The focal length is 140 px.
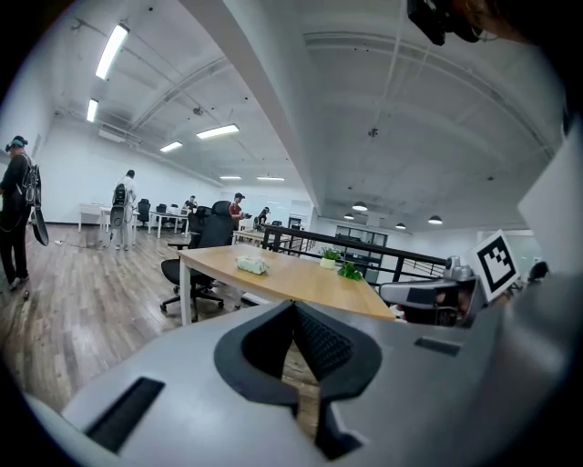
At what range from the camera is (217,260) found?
770mm

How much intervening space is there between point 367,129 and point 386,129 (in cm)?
44.0

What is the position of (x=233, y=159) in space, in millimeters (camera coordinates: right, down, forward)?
(-2486, -3208, 5293)

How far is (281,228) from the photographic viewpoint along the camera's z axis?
5.100ft

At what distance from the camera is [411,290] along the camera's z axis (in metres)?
0.14

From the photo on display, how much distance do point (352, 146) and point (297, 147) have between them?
242.9 cm

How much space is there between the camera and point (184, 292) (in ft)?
2.42

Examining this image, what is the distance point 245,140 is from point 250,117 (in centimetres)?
119.5

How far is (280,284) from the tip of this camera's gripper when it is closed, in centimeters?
56.3

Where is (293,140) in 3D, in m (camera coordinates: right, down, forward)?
(0.036, -1.229, 1.633)

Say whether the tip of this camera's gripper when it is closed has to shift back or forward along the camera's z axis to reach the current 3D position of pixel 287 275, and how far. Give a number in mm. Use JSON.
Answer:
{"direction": "forward", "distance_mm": 679}

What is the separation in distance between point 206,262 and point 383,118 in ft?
12.29

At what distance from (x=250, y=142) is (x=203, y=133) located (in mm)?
1894

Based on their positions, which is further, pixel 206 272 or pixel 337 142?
pixel 337 142

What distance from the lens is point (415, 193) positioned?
4273 millimetres

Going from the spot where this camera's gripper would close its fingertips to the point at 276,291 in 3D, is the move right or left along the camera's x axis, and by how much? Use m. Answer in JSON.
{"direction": "left", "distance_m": 0.069}

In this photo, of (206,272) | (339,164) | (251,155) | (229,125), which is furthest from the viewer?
(251,155)

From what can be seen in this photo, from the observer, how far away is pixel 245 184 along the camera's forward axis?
248.57 inches

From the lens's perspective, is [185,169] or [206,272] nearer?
[206,272]

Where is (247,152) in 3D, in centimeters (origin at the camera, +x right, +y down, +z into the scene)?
(-169.2, -311.3, 475.5)

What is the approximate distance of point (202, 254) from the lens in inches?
31.46

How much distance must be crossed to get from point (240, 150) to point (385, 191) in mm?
5959

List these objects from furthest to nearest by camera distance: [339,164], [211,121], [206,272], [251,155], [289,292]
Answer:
[251,155]
[339,164]
[211,121]
[206,272]
[289,292]

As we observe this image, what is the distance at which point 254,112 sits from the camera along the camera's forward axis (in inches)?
104.06

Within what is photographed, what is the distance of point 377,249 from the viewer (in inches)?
50.18

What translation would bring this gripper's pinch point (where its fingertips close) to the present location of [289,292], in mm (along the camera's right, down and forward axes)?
(-16, 201, 452)

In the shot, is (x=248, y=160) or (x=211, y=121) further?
(x=248, y=160)
